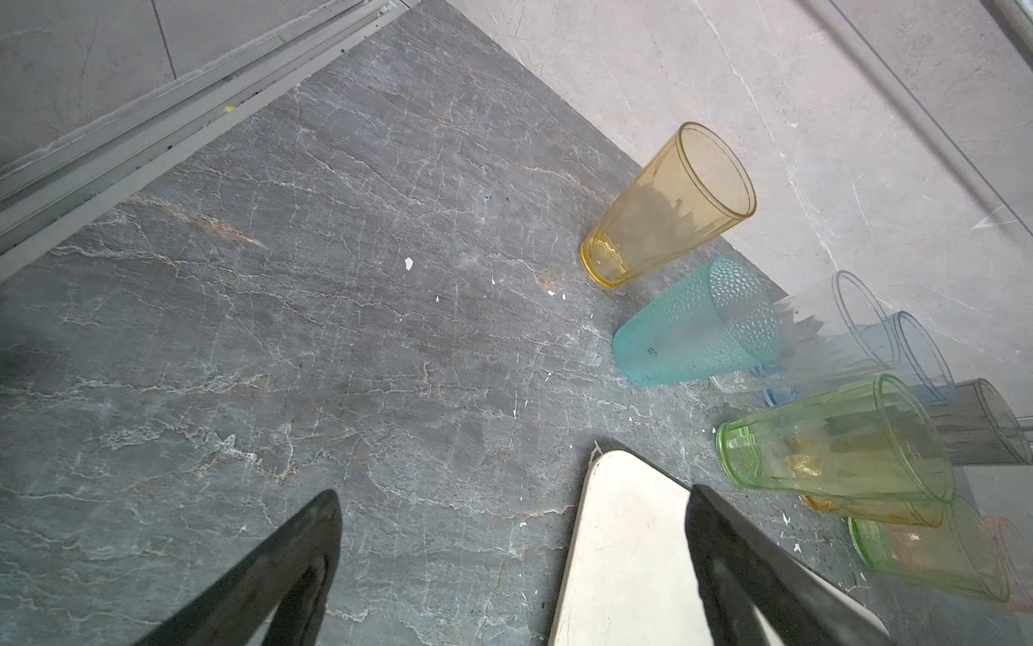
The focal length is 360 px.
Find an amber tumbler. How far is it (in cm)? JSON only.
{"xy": [690, 196], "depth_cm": 26.3}
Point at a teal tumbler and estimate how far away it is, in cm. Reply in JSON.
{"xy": [708, 330], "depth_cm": 25.4}
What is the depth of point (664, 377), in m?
0.307
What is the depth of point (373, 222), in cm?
27.9
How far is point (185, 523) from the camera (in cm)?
17.3
